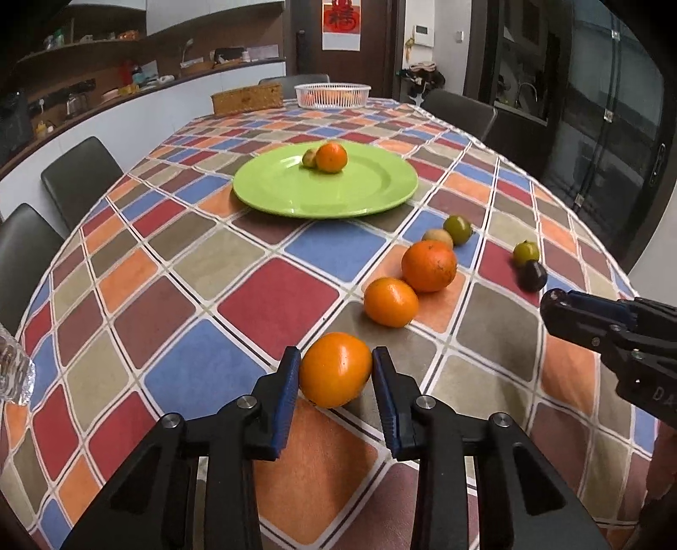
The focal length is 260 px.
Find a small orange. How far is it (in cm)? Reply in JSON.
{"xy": [334, 371], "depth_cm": 10.9}
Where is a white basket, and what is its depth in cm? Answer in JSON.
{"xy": [328, 94], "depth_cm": 64.0}
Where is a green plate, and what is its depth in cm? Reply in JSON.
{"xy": [375, 182], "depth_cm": 29.4}
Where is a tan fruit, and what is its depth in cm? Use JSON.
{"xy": [440, 235], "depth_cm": 19.6}
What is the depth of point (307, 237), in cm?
22.8
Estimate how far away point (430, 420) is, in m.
0.070
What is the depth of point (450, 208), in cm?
27.1
